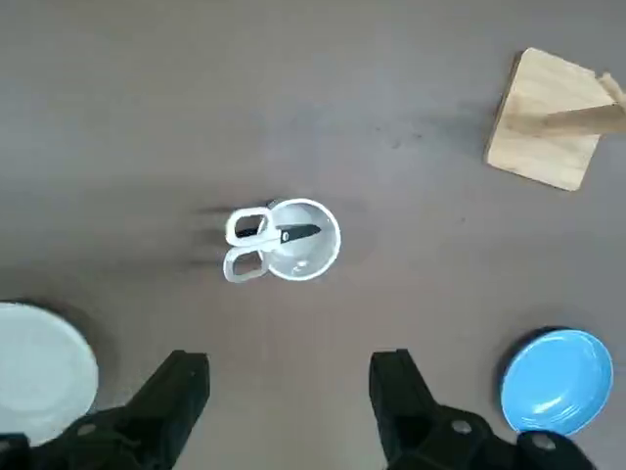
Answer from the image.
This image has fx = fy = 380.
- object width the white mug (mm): 91
